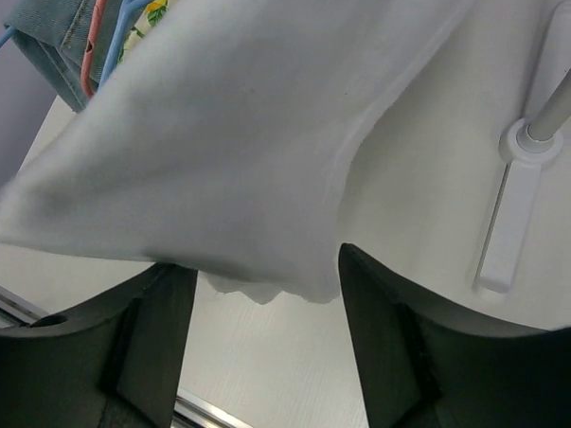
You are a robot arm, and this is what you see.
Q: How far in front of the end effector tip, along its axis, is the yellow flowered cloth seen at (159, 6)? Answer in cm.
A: 15.4 centimeters
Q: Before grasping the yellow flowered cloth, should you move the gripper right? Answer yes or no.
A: no
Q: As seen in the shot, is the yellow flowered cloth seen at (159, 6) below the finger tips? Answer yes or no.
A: no
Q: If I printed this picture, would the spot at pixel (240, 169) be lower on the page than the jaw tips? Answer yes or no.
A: no
